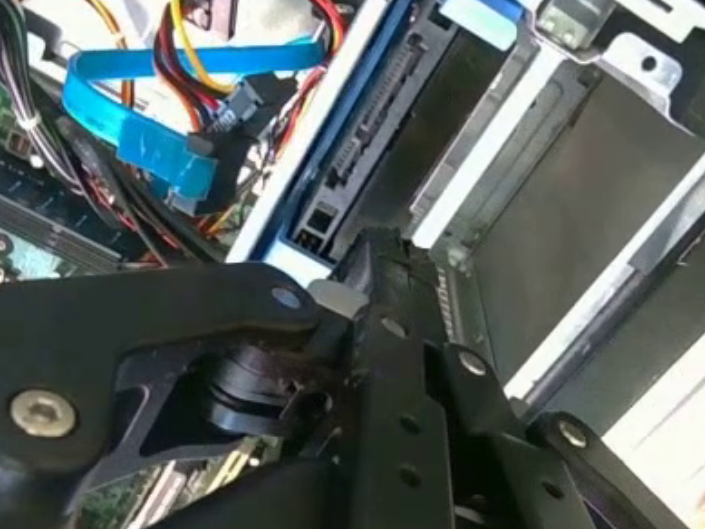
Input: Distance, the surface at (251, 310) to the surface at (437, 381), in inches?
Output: 1.4 inches
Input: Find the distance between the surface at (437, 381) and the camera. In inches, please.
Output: 4.8 inches
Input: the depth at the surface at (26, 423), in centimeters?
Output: 6.7 centimeters
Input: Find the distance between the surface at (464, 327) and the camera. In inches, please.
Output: 11.5 inches
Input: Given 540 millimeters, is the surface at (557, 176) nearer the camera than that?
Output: yep
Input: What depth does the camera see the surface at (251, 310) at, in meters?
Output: 0.106 meters
